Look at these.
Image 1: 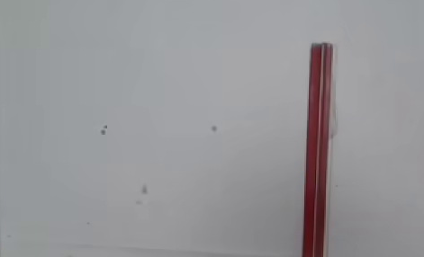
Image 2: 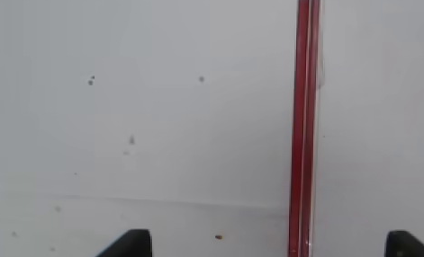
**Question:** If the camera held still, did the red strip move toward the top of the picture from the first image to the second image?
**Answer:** yes

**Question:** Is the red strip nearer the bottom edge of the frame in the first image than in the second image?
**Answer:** yes

